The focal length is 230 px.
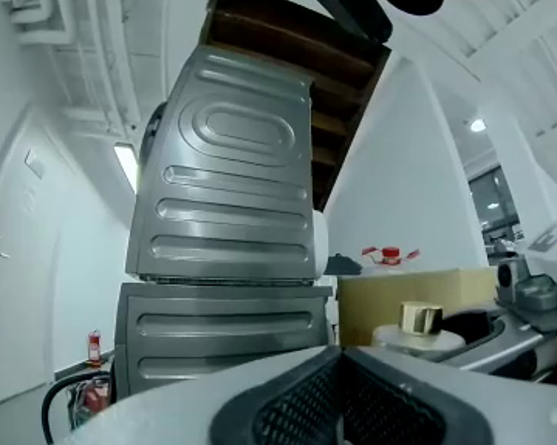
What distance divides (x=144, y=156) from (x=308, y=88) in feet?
2.044

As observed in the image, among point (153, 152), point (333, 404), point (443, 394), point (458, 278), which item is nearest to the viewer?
point (443, 394)

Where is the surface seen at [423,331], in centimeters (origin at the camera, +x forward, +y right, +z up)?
(12.5, 9.3, -7.3)

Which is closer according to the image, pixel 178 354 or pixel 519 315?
pixel 519 315

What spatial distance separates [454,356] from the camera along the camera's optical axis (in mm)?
89

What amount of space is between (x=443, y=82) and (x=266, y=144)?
163.1 cm

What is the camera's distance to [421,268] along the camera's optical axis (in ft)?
3.629

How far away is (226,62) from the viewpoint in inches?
29.85

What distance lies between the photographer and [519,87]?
4.345ft

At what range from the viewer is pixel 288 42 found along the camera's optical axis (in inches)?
51.62

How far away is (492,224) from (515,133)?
5.573 metres

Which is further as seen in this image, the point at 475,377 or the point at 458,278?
the point at 458,278

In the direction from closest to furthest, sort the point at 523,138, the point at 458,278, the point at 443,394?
the point at 443,394 → the point at 458,278 → the point at 523,138

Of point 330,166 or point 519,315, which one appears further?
point 330,166

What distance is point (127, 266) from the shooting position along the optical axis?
0.499 m

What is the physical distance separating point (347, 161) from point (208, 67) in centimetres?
153.9

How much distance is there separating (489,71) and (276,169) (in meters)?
2.079

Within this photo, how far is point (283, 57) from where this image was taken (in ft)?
4.676

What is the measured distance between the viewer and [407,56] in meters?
1.234

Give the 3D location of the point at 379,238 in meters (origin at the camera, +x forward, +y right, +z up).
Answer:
(1.500, 0.692, -0.110)

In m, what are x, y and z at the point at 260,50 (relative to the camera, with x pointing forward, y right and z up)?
(1.384, -0.164, 1.127)

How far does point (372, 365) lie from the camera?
7.9 centimetres
